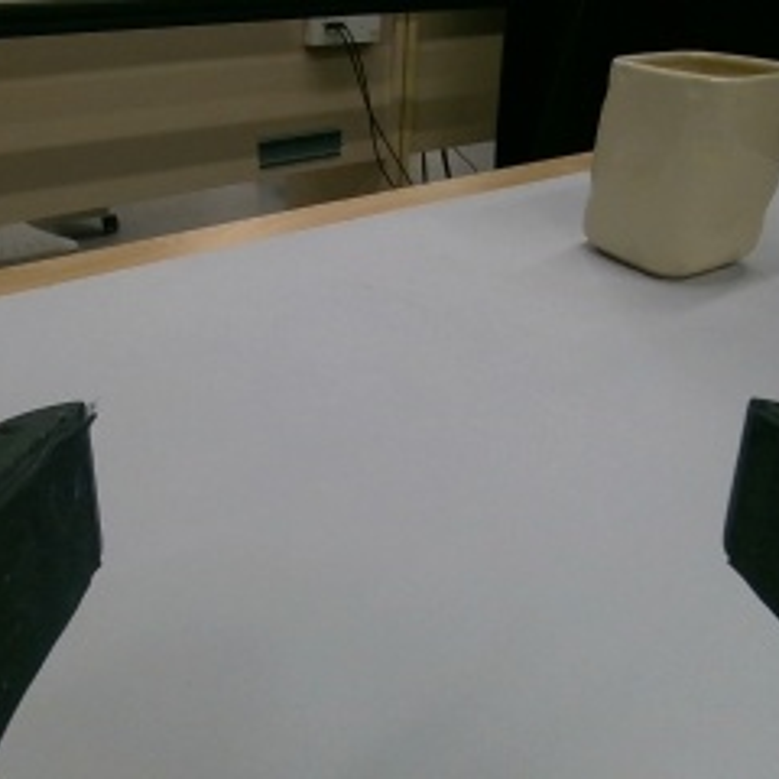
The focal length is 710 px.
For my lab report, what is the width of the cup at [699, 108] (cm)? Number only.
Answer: 10
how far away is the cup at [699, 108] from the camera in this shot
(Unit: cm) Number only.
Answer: 35
